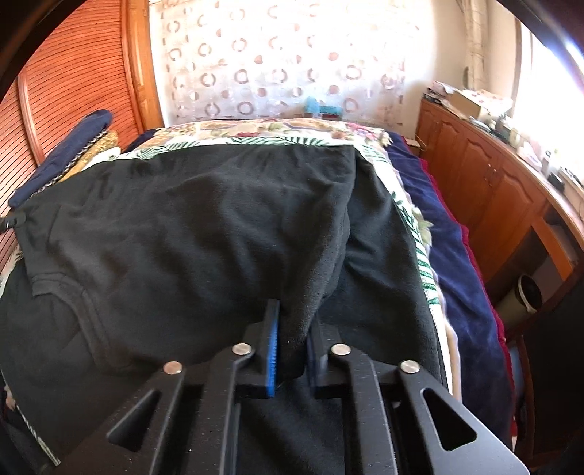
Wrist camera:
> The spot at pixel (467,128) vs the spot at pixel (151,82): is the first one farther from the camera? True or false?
false
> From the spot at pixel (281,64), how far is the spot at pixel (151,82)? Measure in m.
around 1.18 meters
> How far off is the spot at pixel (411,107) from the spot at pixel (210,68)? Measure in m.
around 1.74 meters
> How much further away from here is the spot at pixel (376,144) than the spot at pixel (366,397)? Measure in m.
around 0.92 meters
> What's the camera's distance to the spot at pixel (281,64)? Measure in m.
around 1.35 meters
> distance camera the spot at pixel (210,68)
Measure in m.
around 1.35 meters
